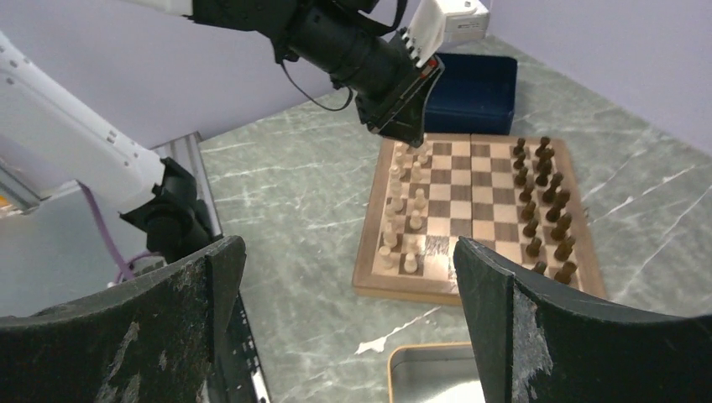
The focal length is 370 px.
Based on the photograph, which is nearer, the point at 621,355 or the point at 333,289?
the point at 621,355

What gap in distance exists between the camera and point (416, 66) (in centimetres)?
34.3

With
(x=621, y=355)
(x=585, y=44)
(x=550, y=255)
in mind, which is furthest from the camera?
(x=585, y=44)

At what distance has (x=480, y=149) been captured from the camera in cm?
57.0

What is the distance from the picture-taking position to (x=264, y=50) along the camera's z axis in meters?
0.68

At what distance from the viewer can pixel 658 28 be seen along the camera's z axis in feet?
1.80

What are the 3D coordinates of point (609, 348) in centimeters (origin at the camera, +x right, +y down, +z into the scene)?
(3.7, 2.2, 5.4)

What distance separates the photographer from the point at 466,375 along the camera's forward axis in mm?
383

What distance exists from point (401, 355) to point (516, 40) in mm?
737

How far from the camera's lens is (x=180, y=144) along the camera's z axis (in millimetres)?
703

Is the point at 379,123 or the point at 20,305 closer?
the point at 379,123

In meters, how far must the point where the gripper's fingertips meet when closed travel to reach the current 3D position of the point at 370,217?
0.36

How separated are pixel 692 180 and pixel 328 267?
1.759 feet

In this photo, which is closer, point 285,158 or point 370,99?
point 370,99

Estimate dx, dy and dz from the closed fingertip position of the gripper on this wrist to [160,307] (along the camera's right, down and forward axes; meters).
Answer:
(-0.044, 0.008, -0.061)

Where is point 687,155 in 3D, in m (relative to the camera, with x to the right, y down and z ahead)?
(0.496, -0.067, 0.551)

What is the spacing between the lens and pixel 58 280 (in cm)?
52.3

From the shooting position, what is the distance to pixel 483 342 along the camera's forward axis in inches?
4.46

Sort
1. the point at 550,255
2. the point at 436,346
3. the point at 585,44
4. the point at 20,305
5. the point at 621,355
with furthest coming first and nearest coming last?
the point at 585,44 > the point at 20,305 > the point at 550,255 > the point at 436,346 > the point at 621,355

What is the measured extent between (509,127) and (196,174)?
0.54m

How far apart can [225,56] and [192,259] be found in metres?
0.64

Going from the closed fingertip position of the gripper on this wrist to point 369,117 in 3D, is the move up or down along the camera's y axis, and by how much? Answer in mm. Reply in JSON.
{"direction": "up", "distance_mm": 104}

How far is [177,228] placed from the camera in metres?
0.43

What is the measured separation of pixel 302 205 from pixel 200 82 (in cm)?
31.5

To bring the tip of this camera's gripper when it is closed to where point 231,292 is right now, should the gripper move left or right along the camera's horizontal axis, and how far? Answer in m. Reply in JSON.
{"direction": "left", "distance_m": 0.043}

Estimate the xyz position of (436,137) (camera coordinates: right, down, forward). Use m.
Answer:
(0.121, -0.103, 0.599)

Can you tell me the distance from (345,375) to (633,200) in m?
0.46
